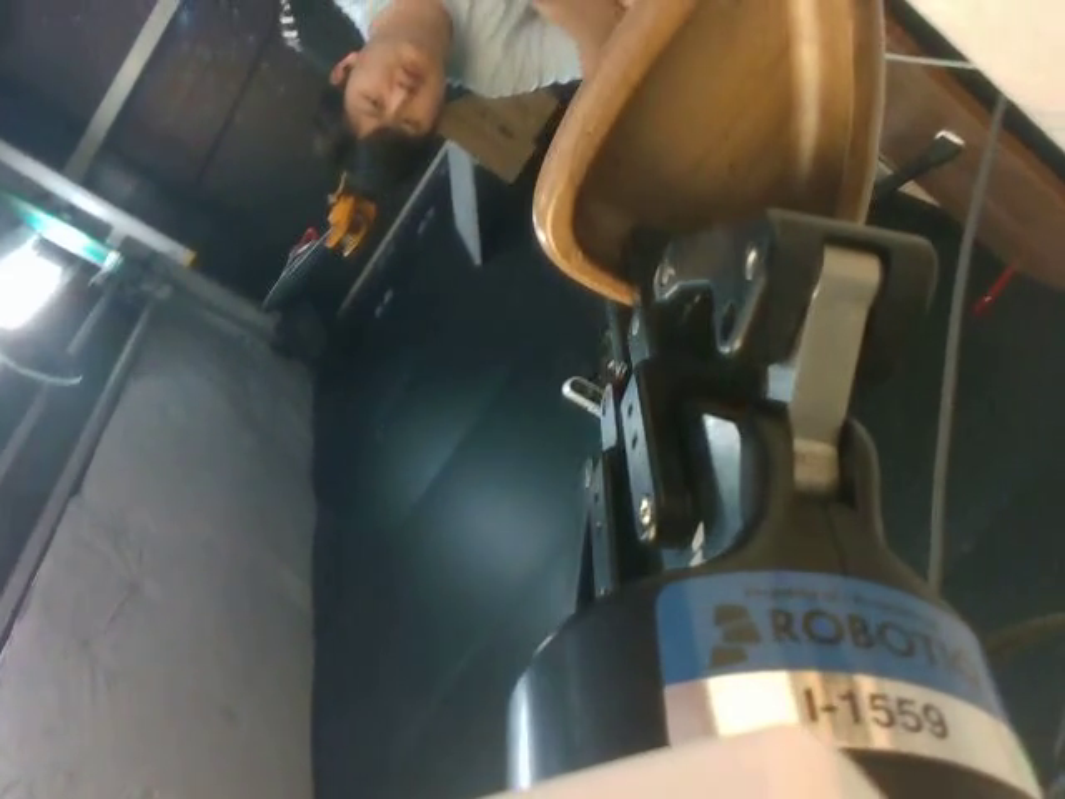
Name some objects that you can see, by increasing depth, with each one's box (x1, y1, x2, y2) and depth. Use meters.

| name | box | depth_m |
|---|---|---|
| cardboard box | [441, 90, 559, 183] | 3.188 |
| bright ceiling light | [0, 238, 65, 330] | 3.565 |

